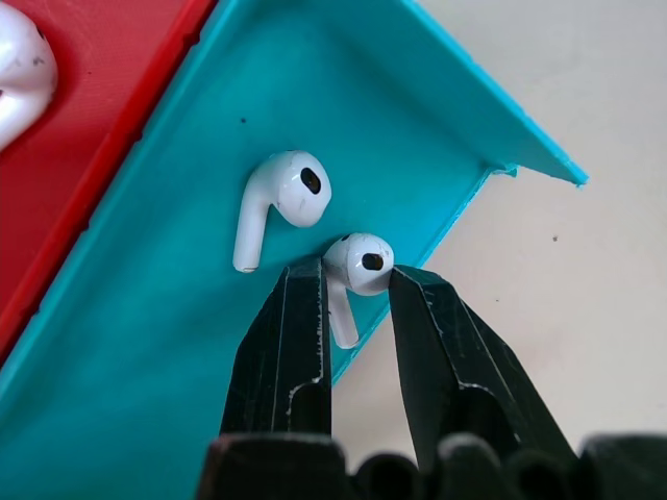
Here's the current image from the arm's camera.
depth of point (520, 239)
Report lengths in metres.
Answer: Point (520, 239) sits about 0.121 m away.
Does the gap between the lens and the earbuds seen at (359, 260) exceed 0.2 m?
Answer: no
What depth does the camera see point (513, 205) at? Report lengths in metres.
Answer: Estimated at 0.117 m.
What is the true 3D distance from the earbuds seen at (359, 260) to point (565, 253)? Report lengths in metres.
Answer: They're about 0.073 m apart.
